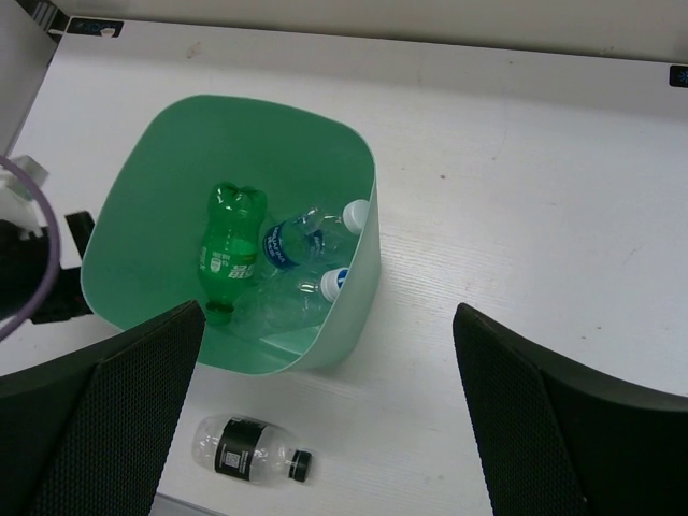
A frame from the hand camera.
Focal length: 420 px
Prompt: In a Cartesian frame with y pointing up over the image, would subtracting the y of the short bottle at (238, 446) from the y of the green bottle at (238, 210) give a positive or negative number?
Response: positive

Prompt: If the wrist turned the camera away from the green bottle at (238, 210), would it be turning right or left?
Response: right

